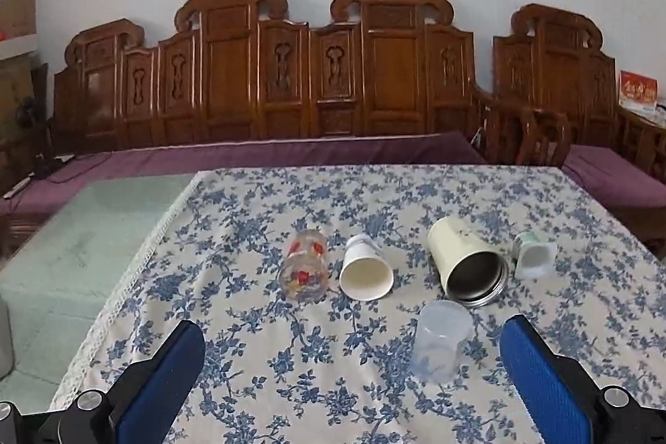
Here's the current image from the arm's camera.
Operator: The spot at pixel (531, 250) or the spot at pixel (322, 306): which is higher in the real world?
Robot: spot at pixel (531, 250)
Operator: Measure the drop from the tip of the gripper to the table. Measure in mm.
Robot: 250
